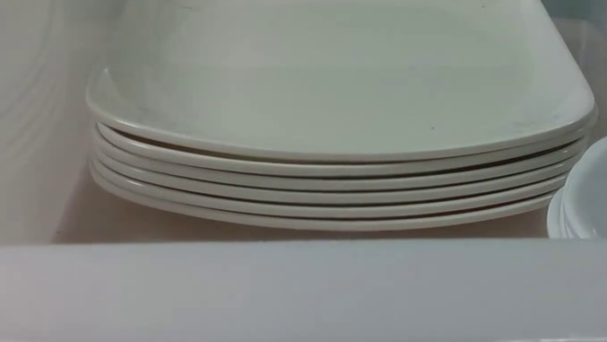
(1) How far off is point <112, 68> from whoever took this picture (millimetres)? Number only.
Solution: 405
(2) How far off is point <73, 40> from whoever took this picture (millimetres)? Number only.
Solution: 421
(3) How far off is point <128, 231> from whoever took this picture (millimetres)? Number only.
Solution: 383
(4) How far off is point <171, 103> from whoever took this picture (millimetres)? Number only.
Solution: 405
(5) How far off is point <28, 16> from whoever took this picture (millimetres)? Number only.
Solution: 373
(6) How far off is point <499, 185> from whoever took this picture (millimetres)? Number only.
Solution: 347
